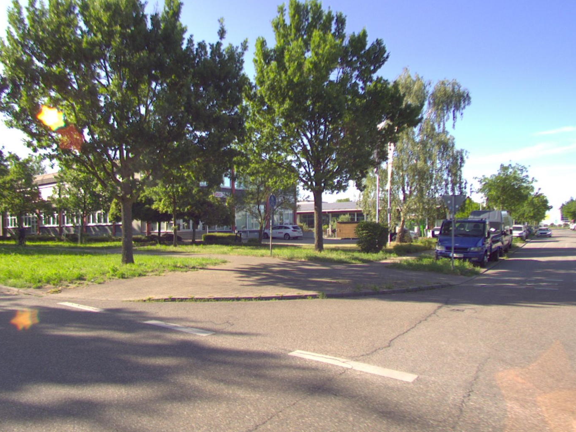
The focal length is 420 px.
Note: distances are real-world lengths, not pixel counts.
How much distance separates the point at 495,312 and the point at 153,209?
2471cm

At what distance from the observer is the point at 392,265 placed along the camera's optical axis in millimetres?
16832

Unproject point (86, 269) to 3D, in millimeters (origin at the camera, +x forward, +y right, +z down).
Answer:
(15708, -7971, 2055)

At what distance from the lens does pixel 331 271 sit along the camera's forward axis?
15.1m

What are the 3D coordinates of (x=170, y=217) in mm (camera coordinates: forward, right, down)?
(32044, -9212, 93)

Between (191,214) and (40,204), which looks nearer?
(191,214)

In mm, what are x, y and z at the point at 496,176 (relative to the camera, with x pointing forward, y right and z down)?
(37620, 17254, -3222)

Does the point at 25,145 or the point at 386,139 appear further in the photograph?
the point at 386,139

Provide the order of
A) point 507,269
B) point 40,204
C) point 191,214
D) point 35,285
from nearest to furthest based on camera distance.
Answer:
point 35,285 → point 507,269 → point 191,214 → point 40,204

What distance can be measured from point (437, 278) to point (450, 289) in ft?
7.79

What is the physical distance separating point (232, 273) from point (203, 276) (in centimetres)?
116

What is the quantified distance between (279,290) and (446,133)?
1166 inches

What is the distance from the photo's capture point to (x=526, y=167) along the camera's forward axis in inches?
1516

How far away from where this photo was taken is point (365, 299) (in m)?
9.73

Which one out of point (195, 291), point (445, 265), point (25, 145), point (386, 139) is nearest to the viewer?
point (195, 291)

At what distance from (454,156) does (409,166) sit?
3.05m

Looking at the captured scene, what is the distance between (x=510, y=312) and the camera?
8.23 m

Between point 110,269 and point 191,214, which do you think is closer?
point 110,269

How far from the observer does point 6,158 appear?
1549 inches

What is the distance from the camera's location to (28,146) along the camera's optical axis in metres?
13.2

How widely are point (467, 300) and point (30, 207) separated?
137ft

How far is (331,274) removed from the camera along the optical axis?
550 inches

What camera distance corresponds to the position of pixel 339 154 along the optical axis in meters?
20.1
